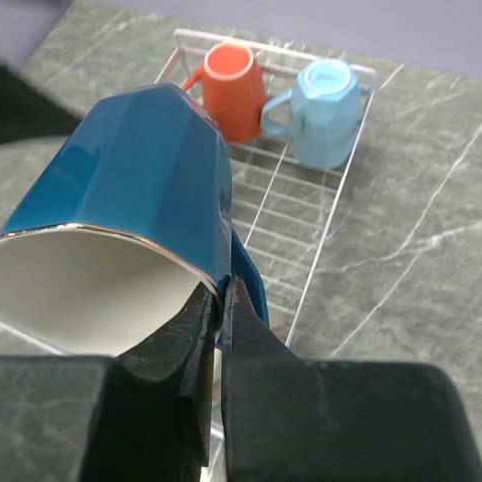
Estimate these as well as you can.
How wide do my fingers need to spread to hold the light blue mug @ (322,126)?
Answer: It's about 10.9 centimetres across.
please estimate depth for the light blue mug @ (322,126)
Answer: The light blue mug @ (322,126) sits about 42.1 centimetres away.
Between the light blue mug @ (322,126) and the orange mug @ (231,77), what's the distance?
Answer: That's roughly 11.5 centimetres.
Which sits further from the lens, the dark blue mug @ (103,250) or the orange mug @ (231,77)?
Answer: the orange mug
